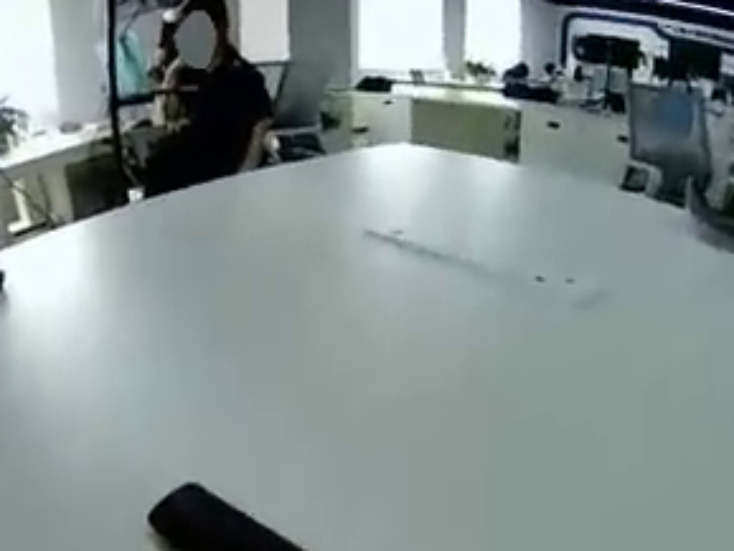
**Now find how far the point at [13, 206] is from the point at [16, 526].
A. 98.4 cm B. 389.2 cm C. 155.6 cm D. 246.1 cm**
D

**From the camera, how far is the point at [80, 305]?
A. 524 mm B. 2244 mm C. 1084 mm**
A

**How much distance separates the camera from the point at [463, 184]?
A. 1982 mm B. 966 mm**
B

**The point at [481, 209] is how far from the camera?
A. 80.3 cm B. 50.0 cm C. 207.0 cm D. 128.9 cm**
A

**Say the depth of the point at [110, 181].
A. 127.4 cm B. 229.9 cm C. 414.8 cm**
B

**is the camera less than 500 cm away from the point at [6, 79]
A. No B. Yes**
B

